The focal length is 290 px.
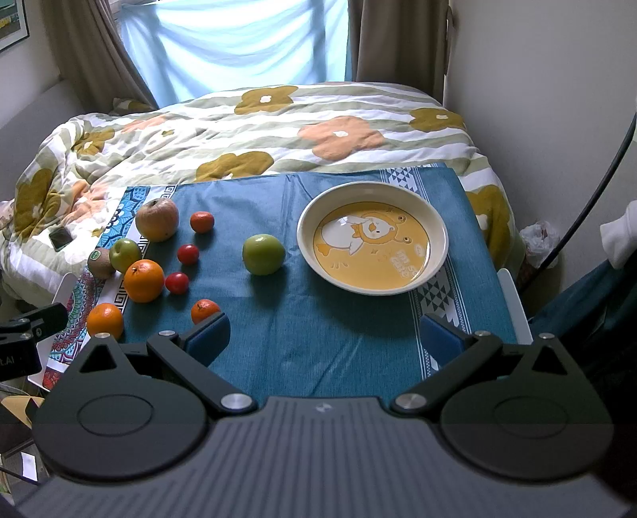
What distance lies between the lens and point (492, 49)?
0.832 m

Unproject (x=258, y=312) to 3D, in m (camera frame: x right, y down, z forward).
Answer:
(-0.077, 0.082, 0.345)

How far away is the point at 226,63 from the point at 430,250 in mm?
1600

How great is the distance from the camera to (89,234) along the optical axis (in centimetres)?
72.3

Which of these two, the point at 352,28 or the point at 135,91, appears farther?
the point at 135,91

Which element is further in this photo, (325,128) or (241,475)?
(325,128)

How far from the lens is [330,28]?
4.293ft

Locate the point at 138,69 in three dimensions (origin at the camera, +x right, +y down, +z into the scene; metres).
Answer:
(-1.104, -1.055, 1.296)

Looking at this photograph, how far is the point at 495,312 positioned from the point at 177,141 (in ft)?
3.795

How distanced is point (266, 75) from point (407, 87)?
79.2 centimetres

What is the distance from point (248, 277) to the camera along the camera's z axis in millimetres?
380

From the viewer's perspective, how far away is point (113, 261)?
0.359 m

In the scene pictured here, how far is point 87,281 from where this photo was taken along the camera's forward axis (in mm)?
377

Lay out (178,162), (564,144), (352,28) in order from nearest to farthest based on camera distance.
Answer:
(564,144) < (178,162) < (352,28)

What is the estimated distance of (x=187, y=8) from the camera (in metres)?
1.099

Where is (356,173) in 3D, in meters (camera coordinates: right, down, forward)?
(0.063, -0.129, 0.527)

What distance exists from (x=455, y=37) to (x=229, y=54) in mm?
1203

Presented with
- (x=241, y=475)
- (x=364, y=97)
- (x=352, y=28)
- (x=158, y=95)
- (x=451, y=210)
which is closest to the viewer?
(x=241, y=475)

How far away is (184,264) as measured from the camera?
38.8 cm

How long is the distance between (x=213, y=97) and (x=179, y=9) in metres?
0.656

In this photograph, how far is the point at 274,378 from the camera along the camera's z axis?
0.291 meters

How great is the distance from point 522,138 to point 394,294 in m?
0.903

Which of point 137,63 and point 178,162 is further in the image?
point 137,63
